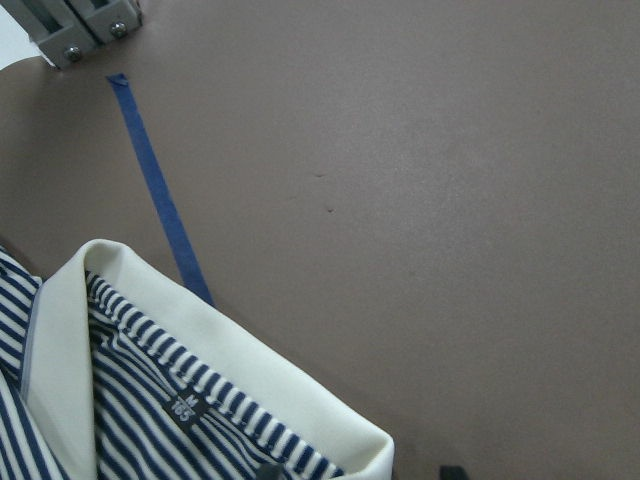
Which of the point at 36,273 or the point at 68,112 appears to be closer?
the point at 36,273

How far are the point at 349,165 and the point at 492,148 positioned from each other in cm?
6.9

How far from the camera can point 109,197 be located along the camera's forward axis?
0.841 ft

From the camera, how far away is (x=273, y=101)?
0.262m

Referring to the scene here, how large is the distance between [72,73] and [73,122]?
0.042 meters

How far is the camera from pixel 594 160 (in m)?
0.210

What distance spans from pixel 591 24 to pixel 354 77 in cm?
12.7

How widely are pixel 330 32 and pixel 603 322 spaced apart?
21.1 centimetres

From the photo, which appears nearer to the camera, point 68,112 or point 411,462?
point 411,462

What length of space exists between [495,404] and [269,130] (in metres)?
0.174

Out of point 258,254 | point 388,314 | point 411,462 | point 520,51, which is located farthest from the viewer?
point 520,51

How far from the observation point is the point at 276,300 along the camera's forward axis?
0.694 ft

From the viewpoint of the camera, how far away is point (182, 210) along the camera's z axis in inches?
9.57

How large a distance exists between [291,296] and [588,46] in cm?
19.8

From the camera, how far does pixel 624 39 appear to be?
0.234 metres

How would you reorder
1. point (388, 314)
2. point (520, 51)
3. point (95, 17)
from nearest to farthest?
point (388, 314)
point (520, 51)
point (95, 17)

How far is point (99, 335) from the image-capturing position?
211mm

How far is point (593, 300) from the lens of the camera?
18.5cm

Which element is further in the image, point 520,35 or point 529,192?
point 520,35

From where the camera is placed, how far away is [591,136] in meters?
0.215

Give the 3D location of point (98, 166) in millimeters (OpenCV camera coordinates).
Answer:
(-129, -42, 267)

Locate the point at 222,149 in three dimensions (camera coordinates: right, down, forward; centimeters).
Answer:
(-5.4, -4.9, 25.5)

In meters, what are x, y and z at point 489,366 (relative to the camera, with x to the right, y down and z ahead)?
(0.066, 0.050, 0.182)
